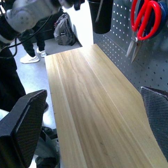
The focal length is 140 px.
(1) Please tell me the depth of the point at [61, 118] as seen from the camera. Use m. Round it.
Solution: 0.42 m
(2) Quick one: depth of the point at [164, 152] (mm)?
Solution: 76 mm
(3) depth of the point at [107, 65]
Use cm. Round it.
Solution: 60 cm
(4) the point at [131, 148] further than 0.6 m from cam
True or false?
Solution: false
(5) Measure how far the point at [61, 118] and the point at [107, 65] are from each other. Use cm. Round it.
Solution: 31 cm
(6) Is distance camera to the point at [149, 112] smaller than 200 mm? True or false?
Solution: true
